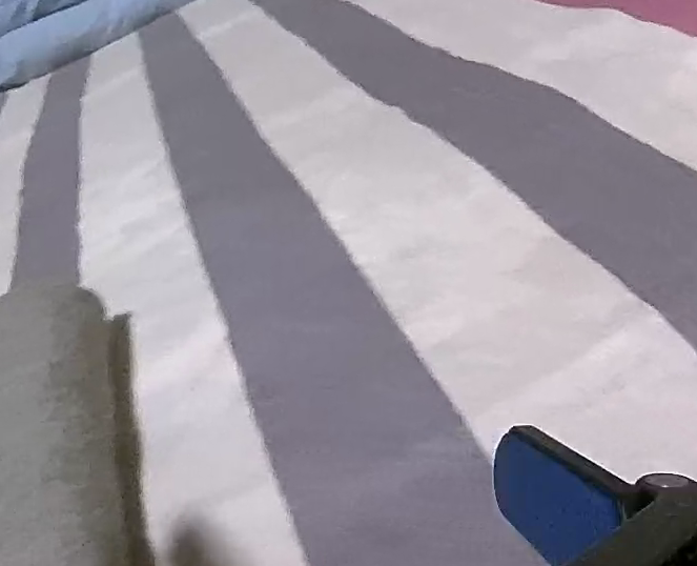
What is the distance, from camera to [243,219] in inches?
11.92

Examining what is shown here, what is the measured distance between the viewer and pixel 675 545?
0.254ft

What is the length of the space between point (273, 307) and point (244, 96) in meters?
0.21

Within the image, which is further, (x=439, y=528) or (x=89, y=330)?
(x=89, y=330)

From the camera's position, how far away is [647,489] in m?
0.09

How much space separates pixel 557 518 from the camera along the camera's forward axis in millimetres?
111

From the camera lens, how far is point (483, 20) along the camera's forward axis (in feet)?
1.26

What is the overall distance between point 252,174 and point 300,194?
1.63 inches

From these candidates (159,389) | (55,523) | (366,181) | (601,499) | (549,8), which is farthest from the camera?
(549,8)

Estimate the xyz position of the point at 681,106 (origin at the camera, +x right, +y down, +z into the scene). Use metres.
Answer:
(0.116, -0.058, 0.247)

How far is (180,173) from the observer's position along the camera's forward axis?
1.207 ft

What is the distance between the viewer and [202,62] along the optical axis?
1.676ft

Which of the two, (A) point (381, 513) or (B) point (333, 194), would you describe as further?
(B) point (333, 194)

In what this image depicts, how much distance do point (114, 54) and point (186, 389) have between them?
0.56 meters

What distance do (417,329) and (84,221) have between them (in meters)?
0.22

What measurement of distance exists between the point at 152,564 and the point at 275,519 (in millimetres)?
32

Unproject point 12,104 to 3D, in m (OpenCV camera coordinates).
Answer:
(-0.330, -0.176, 0.705)

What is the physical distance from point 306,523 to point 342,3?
41.8cm

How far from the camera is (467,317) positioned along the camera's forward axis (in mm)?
209

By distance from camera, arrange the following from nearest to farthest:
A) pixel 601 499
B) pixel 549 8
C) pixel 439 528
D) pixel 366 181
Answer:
pixel 601 499, pixel 439 528, pixel 366 181, pixel 549 8

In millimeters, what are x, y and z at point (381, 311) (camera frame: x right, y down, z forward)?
(9, 8, 224)

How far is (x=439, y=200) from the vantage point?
10.23 inches

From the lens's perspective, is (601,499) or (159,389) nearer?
(601,499)
